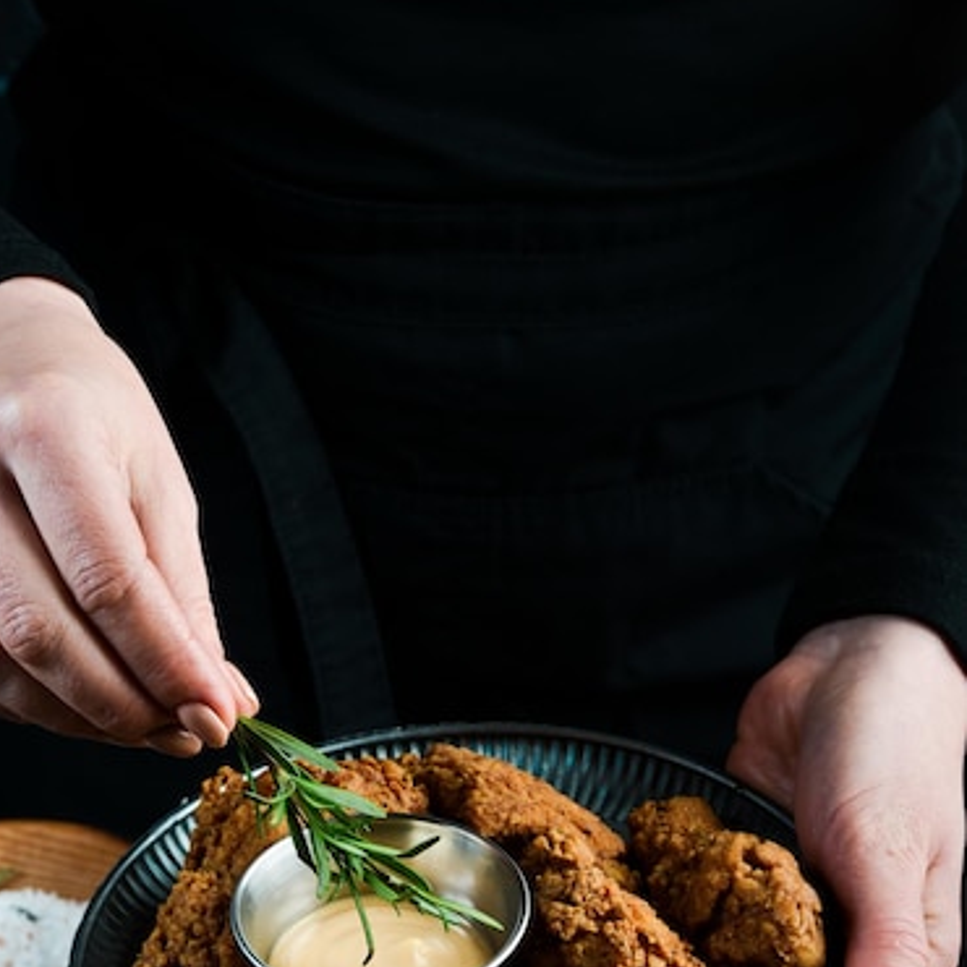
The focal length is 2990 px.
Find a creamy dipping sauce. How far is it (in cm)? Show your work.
Pixel: (390, 960)
Edges: (273, 950), (492, 952)
Apparent size = √((492 - 273)² + (952 - 950)²) = 219 px
True size ≈ 6.6 cm
Distance = focal length · true size / apparent size = 2990 · 6.6 / 219 = 90.1 cm
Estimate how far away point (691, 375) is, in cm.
114.2
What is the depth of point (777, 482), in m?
1.175
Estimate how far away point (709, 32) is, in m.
1.074
